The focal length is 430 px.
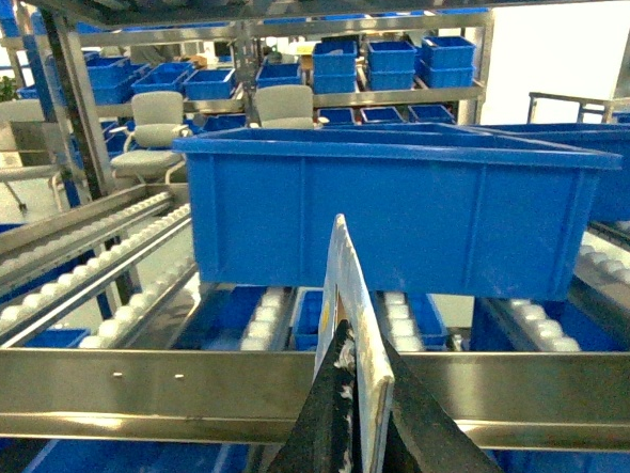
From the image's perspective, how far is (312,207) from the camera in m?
0.49

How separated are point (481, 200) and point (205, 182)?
1.007ft

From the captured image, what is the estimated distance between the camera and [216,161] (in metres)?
0.48

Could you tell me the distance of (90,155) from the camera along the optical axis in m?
1.07

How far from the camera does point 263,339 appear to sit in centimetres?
45.5

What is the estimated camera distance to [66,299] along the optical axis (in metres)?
0.62

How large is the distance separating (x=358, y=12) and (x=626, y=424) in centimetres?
96.1

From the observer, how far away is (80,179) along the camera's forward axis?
1.11m

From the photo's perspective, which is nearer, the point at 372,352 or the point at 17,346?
the point at 372,352

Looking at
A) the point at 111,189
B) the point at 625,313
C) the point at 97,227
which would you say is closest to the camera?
the point at 625,313

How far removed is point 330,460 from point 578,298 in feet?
1.81

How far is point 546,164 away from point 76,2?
99.9 centimetres

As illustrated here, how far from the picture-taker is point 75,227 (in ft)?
3.18

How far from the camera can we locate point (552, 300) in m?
0.51

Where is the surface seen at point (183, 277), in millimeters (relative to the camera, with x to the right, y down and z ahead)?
(-187, 57, 610)

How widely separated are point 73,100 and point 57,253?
0.39m

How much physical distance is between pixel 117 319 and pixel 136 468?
0.64 m

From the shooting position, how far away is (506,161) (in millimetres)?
445

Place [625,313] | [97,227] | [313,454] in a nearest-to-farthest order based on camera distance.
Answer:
[313,454], [625,313], [97,227]

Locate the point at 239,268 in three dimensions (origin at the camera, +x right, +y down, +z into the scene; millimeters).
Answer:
(-91, 39, 523)

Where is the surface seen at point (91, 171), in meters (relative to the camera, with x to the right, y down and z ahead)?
(-0.568, -0.166, 1.091)

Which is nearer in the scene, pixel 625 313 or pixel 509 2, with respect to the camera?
pixel 625 313

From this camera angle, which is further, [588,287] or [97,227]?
[97,227]
